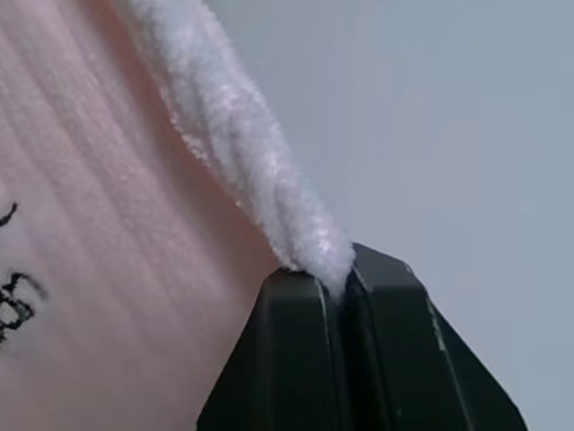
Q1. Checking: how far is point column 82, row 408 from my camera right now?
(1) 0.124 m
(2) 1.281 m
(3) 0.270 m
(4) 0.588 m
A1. 1

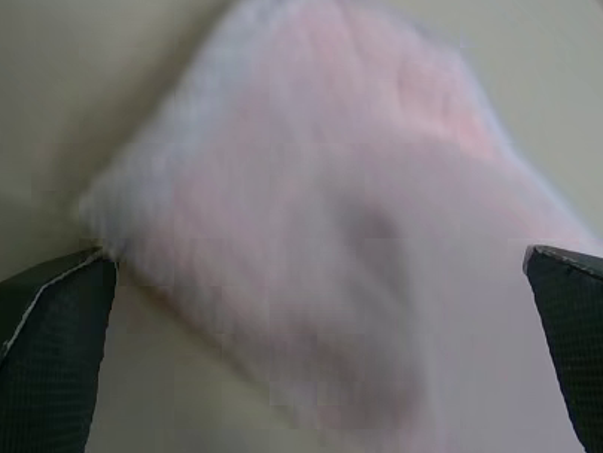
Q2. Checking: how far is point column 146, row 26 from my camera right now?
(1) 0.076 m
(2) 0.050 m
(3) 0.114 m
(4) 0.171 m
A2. 3

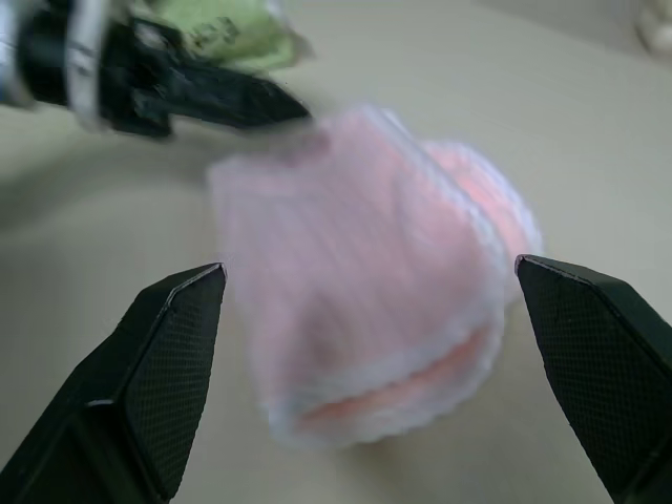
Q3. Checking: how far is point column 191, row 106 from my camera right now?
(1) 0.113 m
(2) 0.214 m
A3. 2

